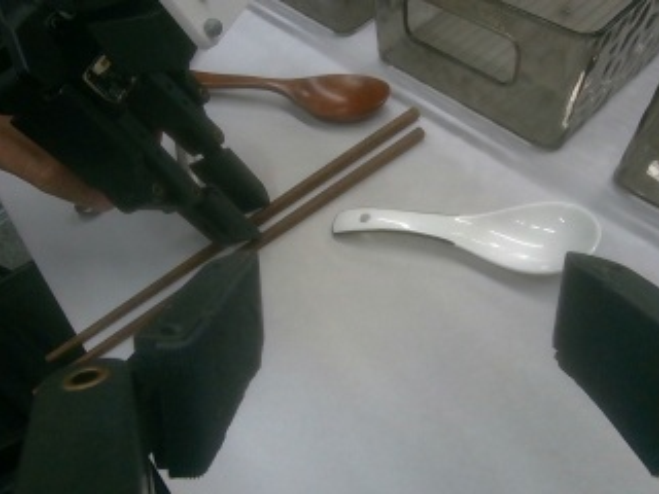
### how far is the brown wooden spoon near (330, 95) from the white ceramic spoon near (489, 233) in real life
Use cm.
13.8cm

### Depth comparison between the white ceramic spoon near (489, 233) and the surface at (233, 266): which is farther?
the white ceramic spoon near (489, 233)

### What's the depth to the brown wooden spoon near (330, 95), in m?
0.289m

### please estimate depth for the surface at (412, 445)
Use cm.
18.7cm

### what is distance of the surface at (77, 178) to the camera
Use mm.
194mm

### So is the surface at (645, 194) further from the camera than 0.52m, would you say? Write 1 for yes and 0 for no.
0

